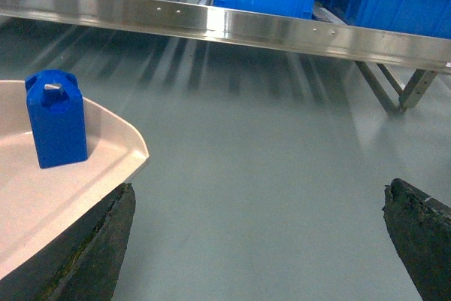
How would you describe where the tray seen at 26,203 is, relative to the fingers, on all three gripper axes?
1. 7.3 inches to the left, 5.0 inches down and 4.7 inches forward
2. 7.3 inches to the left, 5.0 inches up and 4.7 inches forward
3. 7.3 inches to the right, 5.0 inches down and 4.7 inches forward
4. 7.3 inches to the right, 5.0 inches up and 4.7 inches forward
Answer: 1
